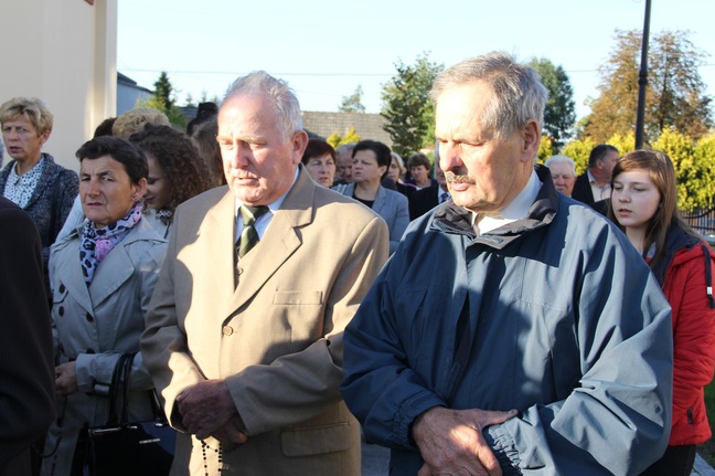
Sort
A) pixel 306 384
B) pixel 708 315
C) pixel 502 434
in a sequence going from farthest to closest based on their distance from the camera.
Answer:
pixel 708 315, pixel 306 384, pixel 502 434

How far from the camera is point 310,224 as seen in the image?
2.77m

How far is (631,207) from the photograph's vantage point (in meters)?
3.47

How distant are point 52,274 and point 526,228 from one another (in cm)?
225

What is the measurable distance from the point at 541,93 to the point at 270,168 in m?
1.02

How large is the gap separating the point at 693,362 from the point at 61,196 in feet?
12.7

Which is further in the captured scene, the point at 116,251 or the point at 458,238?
the point at 116,251

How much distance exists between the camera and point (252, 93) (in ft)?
8.96

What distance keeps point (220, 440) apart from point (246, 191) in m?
0.87

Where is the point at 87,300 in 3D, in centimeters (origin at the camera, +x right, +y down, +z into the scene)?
(-111, 26, 313)

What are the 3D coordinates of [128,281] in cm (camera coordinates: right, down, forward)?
(-96, 18, 320)

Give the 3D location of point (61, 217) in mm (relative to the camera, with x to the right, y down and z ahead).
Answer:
(-1932, -137, 4961)

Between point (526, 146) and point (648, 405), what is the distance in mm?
761

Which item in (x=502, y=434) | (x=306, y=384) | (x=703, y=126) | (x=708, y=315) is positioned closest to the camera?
(x=502, y=434)

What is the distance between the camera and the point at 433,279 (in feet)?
7.18

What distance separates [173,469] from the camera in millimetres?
2784

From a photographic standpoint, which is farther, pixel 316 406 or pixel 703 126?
pixel 703 126

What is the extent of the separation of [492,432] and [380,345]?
17.8 inches

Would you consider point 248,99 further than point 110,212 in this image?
No

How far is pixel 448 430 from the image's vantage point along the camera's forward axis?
195 cm

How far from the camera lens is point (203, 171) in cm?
411

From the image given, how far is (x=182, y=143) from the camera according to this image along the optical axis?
13.3ft

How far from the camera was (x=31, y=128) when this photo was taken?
5206mm
